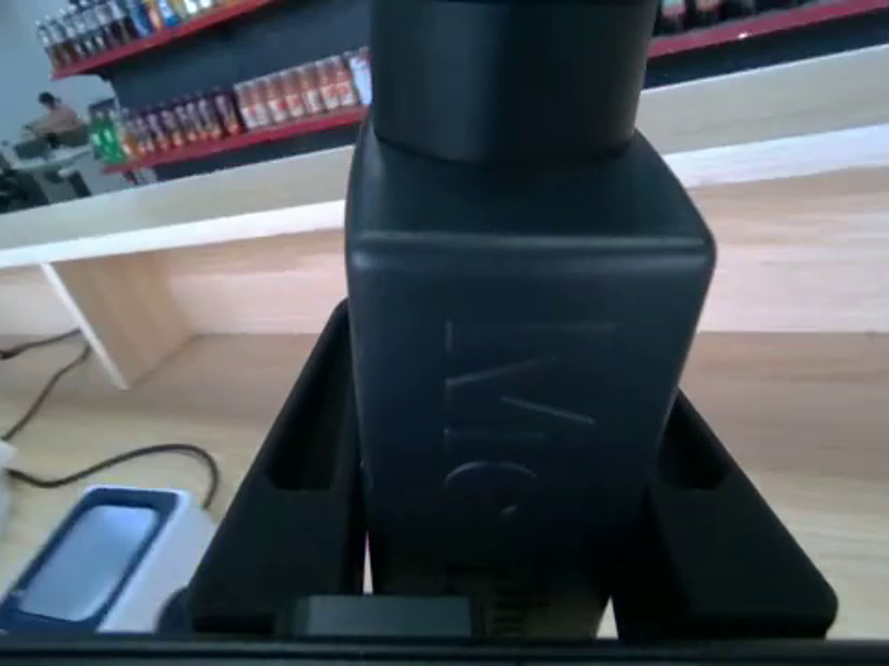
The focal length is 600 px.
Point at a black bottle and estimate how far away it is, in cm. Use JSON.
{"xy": [530, 241], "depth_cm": 5.7}
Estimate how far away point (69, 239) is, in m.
0.53
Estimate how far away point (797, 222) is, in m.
0.38
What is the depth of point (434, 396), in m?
0.07
